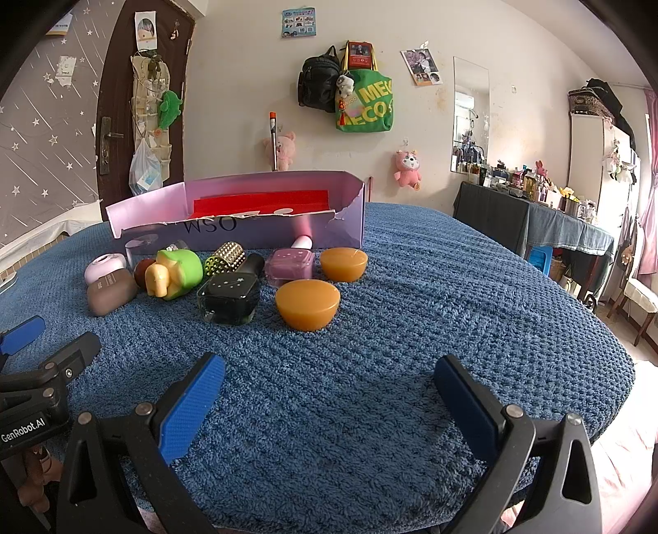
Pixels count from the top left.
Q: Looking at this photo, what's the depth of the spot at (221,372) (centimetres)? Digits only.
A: 10.3
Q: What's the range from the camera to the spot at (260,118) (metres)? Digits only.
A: 1.224
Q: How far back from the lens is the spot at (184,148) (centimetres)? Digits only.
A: 126.4
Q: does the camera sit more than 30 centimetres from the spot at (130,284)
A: no
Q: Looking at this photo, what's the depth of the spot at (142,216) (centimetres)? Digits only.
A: 29.4
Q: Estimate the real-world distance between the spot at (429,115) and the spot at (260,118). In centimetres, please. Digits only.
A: 103.8
